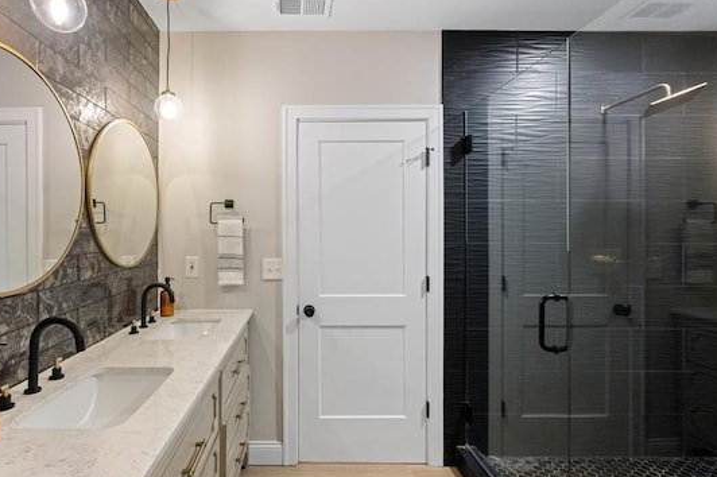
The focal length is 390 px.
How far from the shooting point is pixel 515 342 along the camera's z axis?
2.25 metres

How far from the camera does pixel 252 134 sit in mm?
2440

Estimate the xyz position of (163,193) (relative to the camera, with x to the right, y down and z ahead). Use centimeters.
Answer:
(-123, -28, 242)

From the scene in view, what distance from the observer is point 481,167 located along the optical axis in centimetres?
242

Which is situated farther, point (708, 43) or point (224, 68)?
point (224, 68)

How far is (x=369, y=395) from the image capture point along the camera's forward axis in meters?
2.46

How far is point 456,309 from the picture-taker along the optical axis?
247cm

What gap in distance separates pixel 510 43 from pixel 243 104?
1.74m

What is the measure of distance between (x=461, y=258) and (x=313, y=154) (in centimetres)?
114

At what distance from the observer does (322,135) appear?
2431mm

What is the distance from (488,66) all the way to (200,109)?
1.85 m

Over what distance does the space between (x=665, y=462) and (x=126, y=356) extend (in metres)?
2.44

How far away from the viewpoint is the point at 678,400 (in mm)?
1791

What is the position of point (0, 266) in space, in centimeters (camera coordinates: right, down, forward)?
(-109, 8, 115)

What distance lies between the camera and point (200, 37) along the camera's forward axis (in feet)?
7.95

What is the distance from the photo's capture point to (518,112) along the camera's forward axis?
2273mm

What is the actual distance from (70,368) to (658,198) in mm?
2461

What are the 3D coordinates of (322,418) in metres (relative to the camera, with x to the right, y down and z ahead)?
(-0.23, 1.13, 2.44)

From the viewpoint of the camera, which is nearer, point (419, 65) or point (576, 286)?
point (576, 286)

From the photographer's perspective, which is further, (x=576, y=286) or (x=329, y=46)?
(x=329, y=46)

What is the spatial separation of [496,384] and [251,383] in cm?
150
